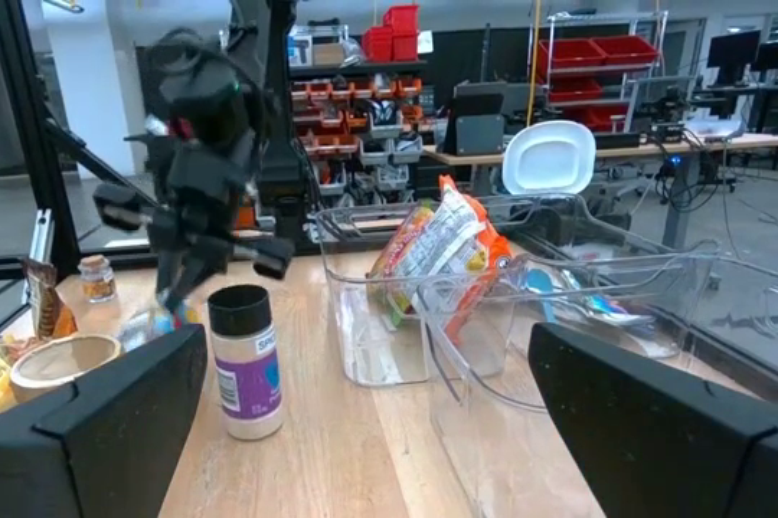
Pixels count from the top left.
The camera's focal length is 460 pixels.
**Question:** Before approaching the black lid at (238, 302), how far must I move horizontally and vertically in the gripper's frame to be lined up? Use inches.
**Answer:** The gripper should go 2.8in to the left and 3.5in down.

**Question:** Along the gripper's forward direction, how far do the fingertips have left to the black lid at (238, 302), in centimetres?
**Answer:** Approximately 21.0cm.

